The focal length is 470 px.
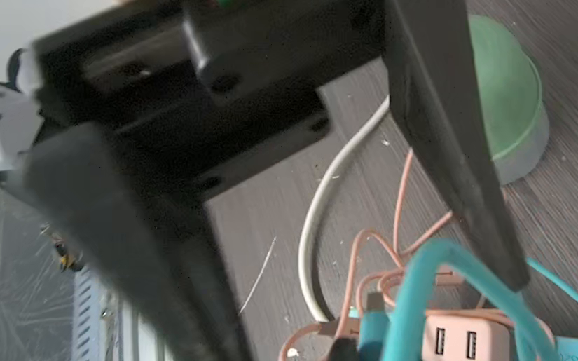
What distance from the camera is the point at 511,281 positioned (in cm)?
11.1

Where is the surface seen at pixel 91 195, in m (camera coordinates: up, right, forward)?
(-0.002, -0.041, 0.117)

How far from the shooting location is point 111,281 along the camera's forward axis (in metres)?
0.118

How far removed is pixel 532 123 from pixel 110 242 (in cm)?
25.1

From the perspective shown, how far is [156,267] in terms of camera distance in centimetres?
11.8

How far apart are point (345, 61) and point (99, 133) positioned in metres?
0.062

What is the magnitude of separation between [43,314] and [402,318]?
0.644 meters

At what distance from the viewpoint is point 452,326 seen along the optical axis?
25.8 cm

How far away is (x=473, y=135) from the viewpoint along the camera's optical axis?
0.107 m

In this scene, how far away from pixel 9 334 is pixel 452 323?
58.0 cm

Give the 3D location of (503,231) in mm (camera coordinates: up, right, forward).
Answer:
(-12, 51, 108)

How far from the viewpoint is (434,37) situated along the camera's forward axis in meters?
0.109

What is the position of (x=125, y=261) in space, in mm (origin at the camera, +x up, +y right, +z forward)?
(-15, -33, 118)

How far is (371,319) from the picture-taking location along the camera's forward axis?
0.324 feet

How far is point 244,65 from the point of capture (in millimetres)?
120

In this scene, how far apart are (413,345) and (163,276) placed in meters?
0.063

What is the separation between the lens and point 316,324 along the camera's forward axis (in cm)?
40.4
